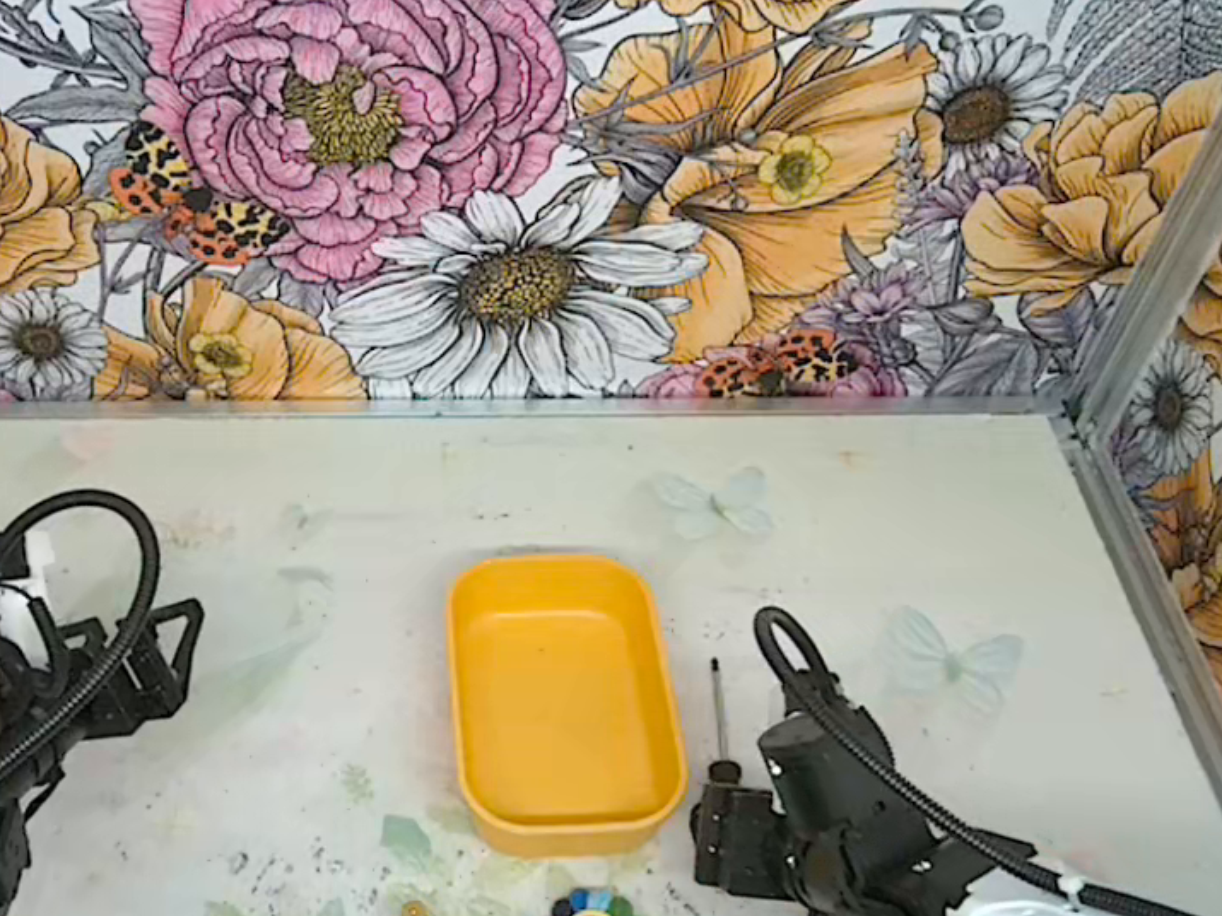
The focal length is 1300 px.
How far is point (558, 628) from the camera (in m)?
1.072
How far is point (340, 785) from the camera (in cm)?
98.5
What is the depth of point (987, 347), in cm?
123.7
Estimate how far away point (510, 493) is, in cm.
118.2
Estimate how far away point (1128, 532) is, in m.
1.214
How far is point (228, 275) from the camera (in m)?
1.161
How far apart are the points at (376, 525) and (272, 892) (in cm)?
34.9
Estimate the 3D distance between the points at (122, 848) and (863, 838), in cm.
52.9
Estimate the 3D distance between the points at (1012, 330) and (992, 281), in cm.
6.7
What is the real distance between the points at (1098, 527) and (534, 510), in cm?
51.3
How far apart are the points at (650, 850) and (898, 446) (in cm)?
50.3
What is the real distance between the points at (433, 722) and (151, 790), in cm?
22.2
